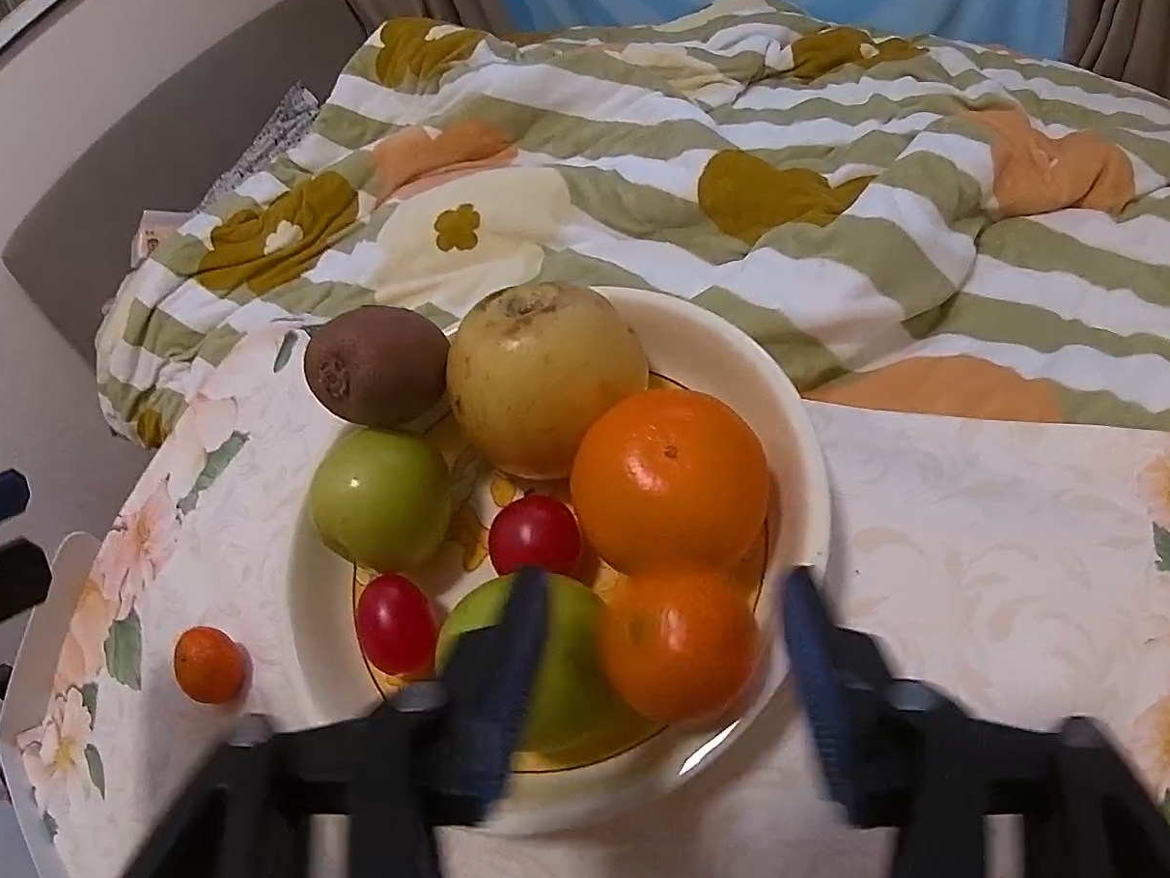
In reality, the small orange is 40 millimeters wide.
As far as I can tell, the plate is 172 millimeters from the camera.
